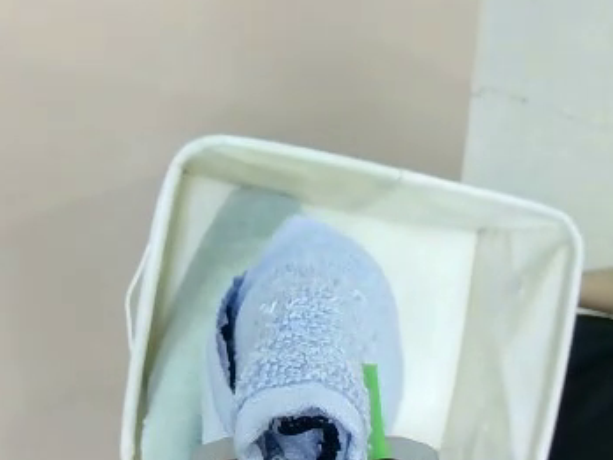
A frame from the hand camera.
Which is nearest the camera out of the spot at pixel [424, 330] and the spot at pixel [318, 299]? The spot at pixel [318, 299].
What's the camera depth reading for the spot at pixel [187, 188]? Roughly is fine. 0.49 m.
Length of the straight line joining the spot at pixel [424, 330] and the spot at pixel [441, 225]? Roughly is fine. 0.09 m.
